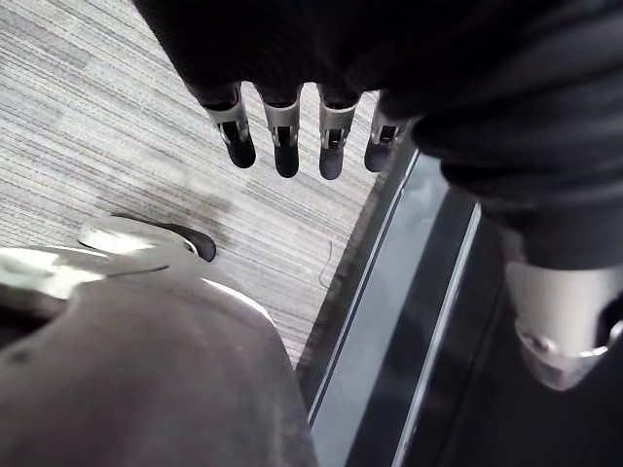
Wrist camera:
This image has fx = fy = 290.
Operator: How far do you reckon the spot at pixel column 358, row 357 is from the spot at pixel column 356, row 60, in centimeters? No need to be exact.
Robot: 55 cm
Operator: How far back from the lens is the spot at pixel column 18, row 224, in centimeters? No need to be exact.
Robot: 46 cm
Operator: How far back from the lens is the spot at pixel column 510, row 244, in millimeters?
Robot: 81 mm
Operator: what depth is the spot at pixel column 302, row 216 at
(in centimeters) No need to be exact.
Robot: 62 cm
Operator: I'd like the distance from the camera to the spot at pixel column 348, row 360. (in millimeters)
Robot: 547 mm
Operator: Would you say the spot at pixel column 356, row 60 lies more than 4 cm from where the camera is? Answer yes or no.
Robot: yes
